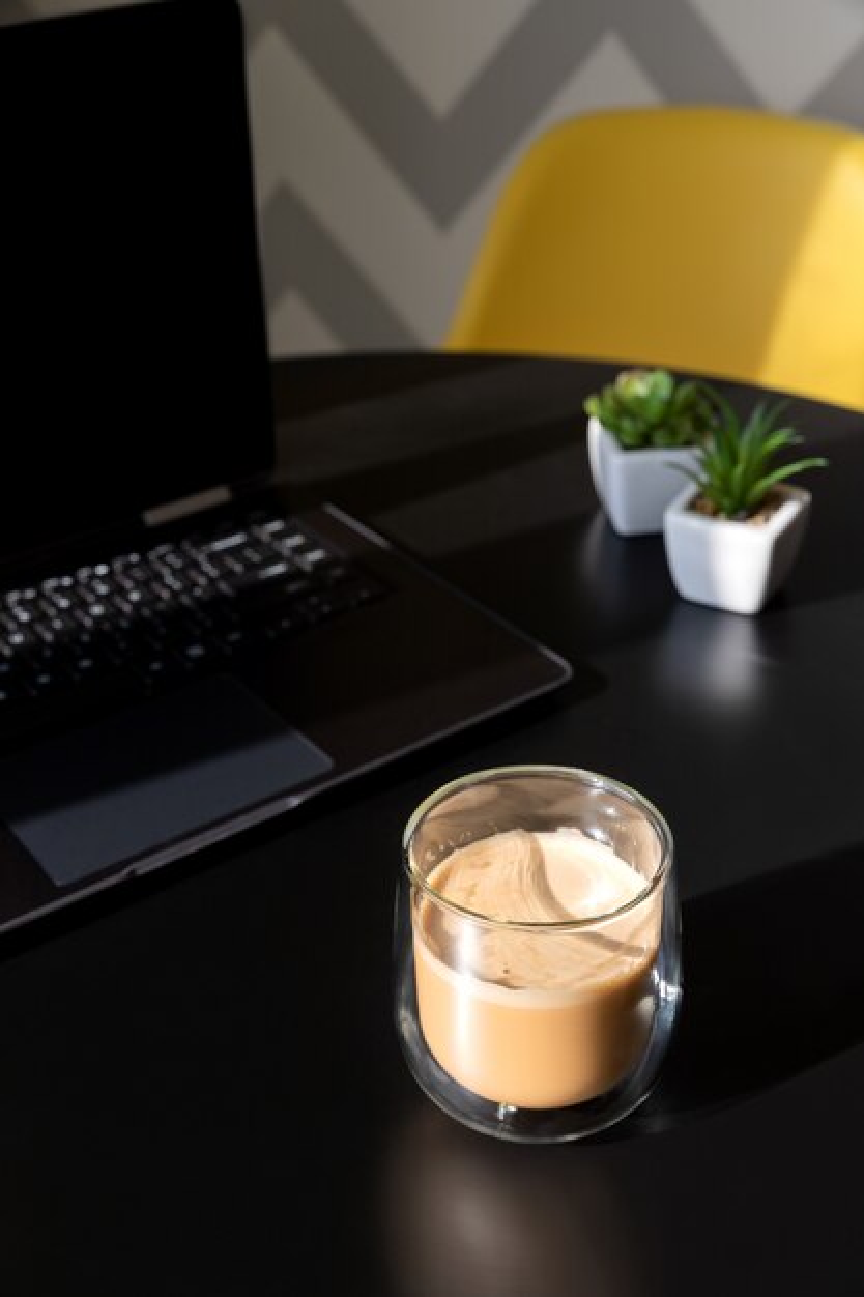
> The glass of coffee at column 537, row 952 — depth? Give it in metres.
0.871 m
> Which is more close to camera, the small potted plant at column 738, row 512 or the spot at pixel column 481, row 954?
the spot at pixel column 481, row 954
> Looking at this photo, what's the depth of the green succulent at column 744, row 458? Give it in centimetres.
114.8 cm
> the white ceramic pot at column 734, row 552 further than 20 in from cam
yep
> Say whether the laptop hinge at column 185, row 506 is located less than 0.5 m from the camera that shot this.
nope
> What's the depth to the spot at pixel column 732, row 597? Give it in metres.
1.140 m
